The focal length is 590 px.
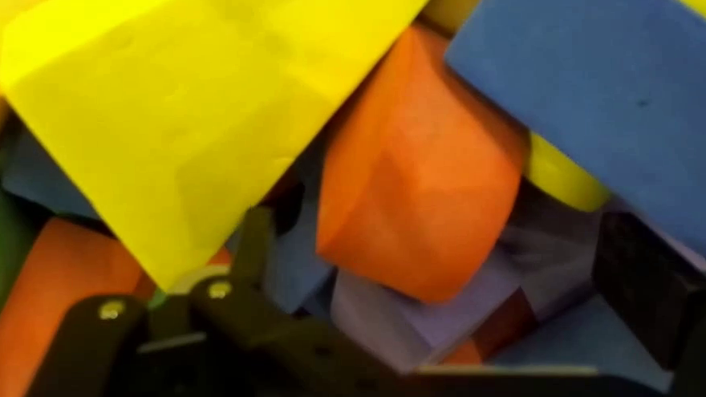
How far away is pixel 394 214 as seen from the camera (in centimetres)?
13.5

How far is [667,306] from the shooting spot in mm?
132

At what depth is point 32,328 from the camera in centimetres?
18.0

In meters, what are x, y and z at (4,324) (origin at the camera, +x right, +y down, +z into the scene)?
(-0.107, 0.039, 0.179)

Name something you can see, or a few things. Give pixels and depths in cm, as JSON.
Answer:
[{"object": "blue block", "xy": [649, 87], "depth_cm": 12.0}, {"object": "long yellow block", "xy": [200, 79], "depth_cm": 12.4}, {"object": "orange block", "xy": [420, 176], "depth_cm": 13.3}]

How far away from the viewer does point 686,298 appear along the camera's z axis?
127 mm

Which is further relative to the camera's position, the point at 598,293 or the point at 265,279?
the point at 598,293

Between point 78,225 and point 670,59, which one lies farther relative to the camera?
point 78,225

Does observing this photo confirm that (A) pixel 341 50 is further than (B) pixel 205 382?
Yes

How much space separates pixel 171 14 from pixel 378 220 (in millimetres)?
63

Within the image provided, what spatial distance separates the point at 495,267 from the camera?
0.569ft

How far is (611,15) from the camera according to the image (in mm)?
117

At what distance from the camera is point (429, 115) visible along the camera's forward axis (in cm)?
13.3

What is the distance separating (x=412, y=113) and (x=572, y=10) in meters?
0.039

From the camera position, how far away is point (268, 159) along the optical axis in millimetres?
143

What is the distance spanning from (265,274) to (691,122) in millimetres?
92

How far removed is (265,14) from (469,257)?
0.234 feet

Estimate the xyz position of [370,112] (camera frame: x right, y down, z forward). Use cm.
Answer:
(0.4, -2.1, 14.1)
